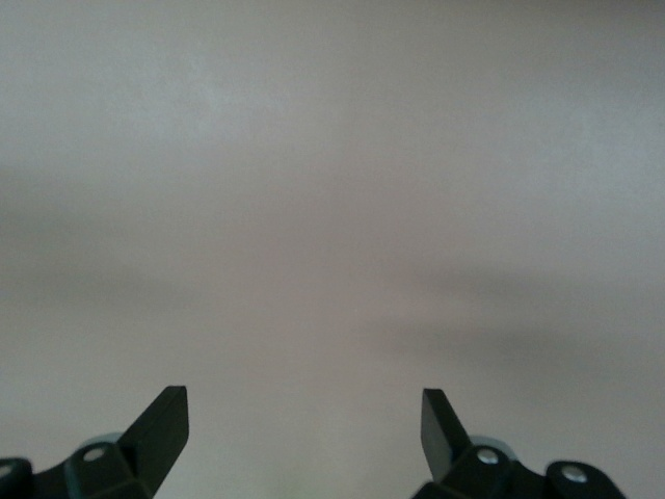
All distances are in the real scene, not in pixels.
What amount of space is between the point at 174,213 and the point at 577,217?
0.520m

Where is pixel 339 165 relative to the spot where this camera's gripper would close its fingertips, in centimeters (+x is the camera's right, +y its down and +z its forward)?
(1.6, -16.7, 34.4)

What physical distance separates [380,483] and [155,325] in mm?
402

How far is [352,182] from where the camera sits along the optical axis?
0.511 metres

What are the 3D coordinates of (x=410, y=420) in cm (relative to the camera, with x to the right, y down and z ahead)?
(10.8, 24.1, 57.0)

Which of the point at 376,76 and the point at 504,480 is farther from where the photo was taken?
the point at 376,76

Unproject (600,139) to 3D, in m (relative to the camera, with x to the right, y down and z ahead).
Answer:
(0.322, -0.135, 0.485)

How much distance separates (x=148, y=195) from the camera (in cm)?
52.8

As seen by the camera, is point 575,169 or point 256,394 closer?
point 575,169

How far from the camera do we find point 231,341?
22.13 inches

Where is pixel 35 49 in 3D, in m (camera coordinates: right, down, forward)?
(-0.374, -0.252, 0.499)

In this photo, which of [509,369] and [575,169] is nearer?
[575,169]

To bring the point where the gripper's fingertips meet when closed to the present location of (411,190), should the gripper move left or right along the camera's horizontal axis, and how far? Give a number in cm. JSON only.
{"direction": "right", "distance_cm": 10.8}

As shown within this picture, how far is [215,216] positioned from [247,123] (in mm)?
127

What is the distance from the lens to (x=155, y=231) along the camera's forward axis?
537 millimetres

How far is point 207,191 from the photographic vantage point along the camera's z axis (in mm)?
523

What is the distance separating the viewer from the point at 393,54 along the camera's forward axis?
479 mm

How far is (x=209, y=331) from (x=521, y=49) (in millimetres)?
535

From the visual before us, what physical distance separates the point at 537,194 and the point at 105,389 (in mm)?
659

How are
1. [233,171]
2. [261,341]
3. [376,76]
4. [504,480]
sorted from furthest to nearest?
1. [261,341]
2. [233,171]
3. [376,76]
4. [504,480]

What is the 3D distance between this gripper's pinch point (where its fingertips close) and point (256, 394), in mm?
450

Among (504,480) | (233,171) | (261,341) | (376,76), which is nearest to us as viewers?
(504,480)

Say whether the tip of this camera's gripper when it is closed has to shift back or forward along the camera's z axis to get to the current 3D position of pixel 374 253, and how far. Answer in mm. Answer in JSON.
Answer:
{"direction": "forward", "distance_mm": 363}

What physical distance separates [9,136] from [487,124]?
0.613 meters

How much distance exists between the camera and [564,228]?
507mm

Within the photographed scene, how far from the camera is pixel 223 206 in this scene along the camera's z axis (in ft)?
1.723

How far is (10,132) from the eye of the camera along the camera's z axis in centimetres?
52.0
